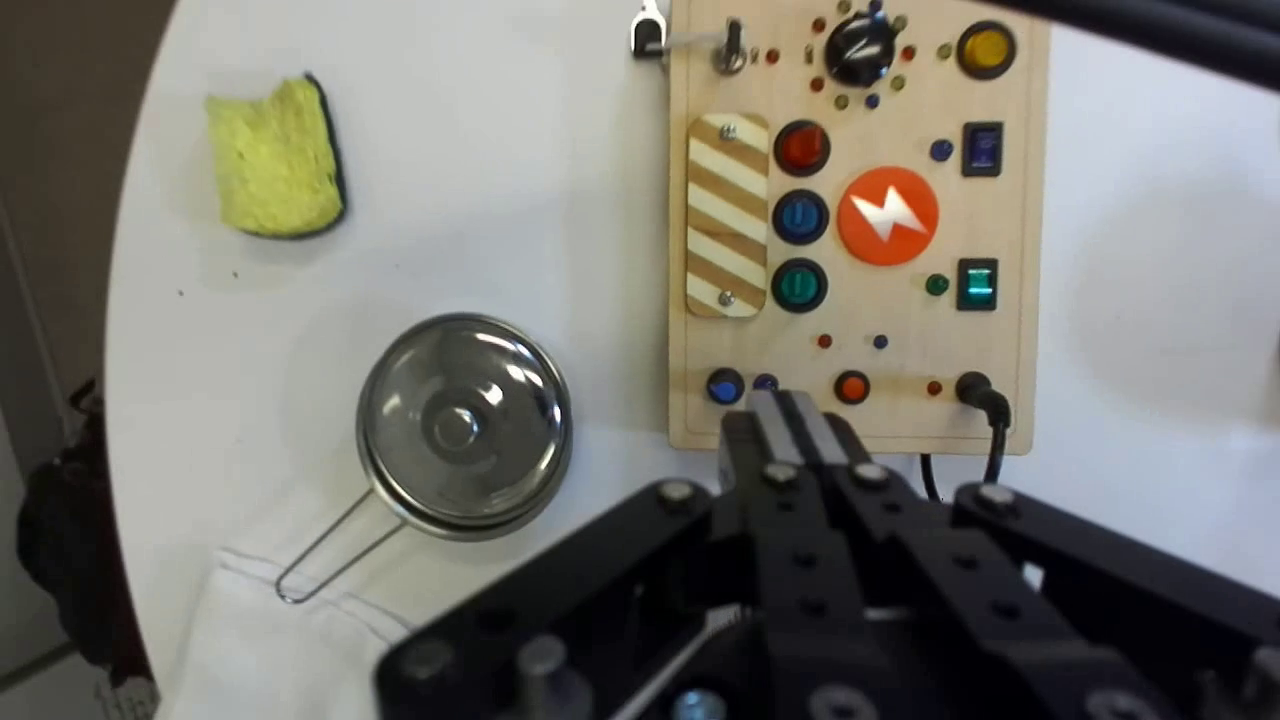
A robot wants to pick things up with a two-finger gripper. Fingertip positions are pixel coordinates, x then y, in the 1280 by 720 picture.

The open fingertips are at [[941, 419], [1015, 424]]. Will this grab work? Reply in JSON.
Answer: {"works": true}

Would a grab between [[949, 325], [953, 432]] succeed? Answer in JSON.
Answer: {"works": false, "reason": "finger_hits_object"}

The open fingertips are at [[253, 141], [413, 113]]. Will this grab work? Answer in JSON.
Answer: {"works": false, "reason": "finger_hits_object"}

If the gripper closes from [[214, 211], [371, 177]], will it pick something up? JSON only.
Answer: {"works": true}

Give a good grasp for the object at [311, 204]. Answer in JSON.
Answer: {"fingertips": [[241, 247], [356, 105]]}

